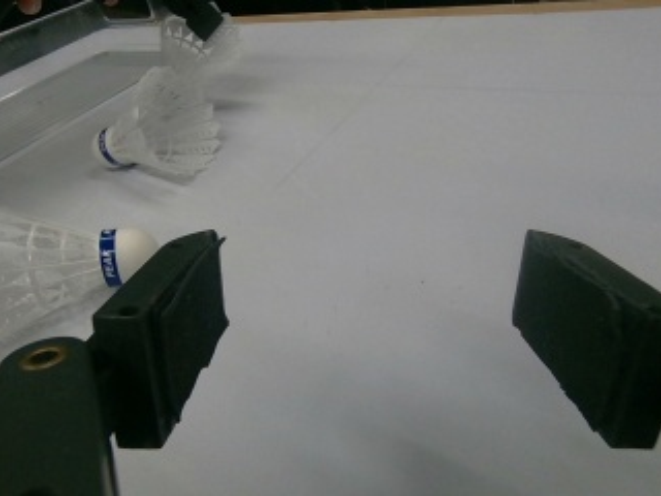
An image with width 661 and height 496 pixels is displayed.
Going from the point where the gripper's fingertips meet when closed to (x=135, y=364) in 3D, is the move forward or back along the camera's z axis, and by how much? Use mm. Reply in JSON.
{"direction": "back", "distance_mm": 46}

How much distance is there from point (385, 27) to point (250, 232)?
299 millimetres

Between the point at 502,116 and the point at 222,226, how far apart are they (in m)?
0.172

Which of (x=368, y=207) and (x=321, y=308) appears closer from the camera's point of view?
(x=321, y=308)

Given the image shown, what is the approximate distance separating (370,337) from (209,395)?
0.058 metres

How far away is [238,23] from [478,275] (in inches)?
18.80

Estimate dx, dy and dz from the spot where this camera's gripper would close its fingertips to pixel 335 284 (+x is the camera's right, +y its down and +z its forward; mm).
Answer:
(-8, 8, 69)

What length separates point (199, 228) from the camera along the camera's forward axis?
0.228 metres

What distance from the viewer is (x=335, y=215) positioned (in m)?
0.216

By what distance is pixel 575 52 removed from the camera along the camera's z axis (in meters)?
0.310

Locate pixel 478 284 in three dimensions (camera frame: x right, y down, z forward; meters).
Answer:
(0.056, 0.014, 0.169)

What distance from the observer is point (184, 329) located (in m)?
0.077

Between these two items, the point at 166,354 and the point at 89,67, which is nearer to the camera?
the point at 166,354

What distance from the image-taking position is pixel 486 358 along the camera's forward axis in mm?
145

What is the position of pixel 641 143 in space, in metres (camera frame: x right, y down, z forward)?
(0.153, -0.051, 0.218)

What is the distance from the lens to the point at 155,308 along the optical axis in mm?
69

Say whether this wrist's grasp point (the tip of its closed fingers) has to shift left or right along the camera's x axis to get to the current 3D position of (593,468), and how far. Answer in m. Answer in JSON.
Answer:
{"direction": "right", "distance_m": 0.059}

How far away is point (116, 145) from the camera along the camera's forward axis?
270 millimetres

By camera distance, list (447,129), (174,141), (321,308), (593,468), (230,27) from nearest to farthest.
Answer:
(593,468)
(321,308)
(447,129)
(174,141)
(230,27)

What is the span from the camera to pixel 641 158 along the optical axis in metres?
0.210

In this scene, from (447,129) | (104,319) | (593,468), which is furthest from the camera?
(447,129)

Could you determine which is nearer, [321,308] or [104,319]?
[104,319]

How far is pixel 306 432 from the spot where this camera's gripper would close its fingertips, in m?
0.058

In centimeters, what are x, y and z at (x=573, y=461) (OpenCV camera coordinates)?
(6.4, 5.7, 11.7)

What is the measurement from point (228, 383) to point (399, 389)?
0.192 ft

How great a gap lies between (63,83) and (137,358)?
504 mm

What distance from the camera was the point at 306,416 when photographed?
0.461 feet
